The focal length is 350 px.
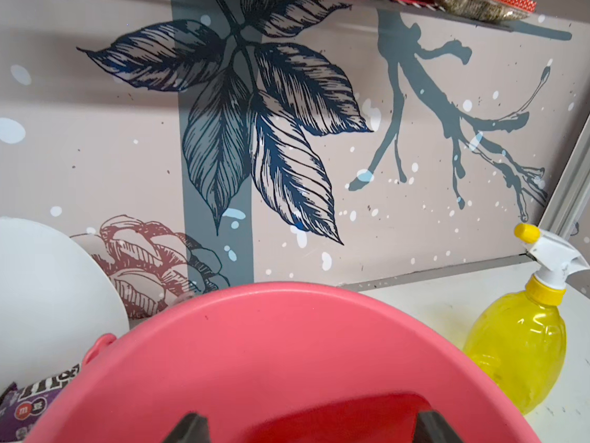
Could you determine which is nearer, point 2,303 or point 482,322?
point 2,303

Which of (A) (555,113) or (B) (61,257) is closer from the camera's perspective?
(B) (61,257)

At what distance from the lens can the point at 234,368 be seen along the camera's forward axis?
217mm

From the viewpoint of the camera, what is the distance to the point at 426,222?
0.59m

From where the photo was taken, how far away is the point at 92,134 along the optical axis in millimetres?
372

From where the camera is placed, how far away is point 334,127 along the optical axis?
463 millimetres

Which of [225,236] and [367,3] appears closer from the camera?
[367,3]

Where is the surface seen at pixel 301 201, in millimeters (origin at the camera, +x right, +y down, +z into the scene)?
(10, -25, 491)

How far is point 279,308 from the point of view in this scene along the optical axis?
0.722 feet

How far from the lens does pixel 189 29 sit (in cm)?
36.0

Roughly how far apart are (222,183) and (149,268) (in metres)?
0.14

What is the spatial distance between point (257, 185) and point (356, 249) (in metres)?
0.19

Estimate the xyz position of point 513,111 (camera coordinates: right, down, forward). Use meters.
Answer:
(0.354, -0.166, 0.554)

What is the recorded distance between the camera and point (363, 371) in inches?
8.67

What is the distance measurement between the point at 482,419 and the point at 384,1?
0.25m

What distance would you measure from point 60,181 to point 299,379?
12.47 inches

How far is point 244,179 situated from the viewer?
0.45 metres
